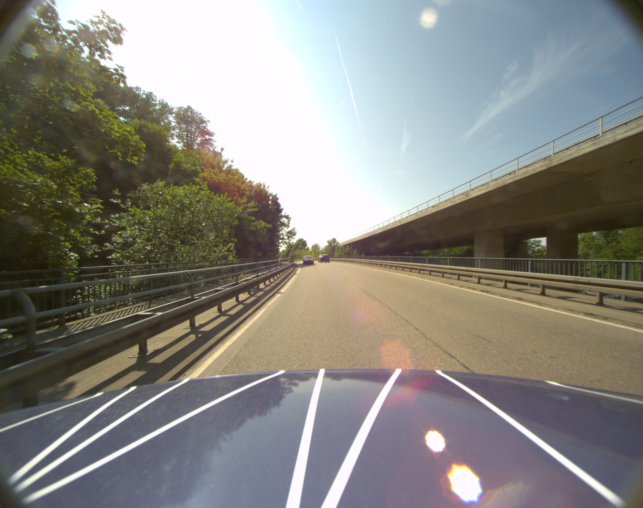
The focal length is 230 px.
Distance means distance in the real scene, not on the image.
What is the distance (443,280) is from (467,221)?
20.4 m

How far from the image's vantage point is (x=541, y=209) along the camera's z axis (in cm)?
1963

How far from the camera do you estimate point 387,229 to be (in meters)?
40.6

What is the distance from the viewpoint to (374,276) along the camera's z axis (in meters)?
15.6

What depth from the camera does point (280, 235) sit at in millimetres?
45213

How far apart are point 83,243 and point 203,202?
7.81 metres

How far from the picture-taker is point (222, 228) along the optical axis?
14329 millimetres

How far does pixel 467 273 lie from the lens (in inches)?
368

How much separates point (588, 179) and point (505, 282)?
16.6 metres

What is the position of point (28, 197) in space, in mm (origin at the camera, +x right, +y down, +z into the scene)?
(-5933, -1182, 4551)

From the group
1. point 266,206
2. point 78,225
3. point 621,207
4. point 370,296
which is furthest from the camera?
point 266,206

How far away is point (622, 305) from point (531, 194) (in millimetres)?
19077

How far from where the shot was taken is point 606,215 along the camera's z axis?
20106 mm

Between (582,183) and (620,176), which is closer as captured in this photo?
(620,176)

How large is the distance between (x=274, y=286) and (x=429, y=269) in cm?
854

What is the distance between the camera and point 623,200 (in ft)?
48.8

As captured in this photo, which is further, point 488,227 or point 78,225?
point 488,227

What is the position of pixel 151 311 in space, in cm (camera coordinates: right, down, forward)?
(-502, 162, 663)

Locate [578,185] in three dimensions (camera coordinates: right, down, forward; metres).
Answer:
(18.83, -5.22, 16.61)

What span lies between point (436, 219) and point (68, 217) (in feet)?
111

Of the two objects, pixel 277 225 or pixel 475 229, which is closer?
pixel 475 229

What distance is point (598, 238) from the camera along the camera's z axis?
256ft

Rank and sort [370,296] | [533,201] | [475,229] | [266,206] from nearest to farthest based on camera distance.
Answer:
[370,296] < [533,201] < [475,229] < [266,206]
